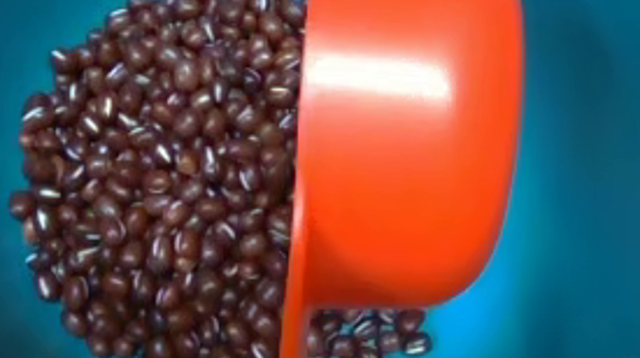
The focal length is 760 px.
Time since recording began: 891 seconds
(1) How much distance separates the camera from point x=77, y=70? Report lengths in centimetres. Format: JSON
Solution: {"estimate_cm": 19.9}
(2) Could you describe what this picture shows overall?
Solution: A glossy red-orange plastic scoop or cup sits tipped over against a heap of dark reddish-brown beans, many with pale marks on them. The beans are spread on a smooth blue background, and a few of them peek out below the scoop.
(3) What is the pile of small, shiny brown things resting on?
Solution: A blue surface.
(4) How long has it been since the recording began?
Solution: It has been 891 seconds since the recording began.
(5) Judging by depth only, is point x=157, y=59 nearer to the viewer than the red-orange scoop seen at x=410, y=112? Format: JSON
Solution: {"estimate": false}
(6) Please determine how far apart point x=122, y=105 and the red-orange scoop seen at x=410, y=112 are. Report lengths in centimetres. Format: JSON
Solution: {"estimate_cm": 11.3}
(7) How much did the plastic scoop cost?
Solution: The photo can't tell me that.
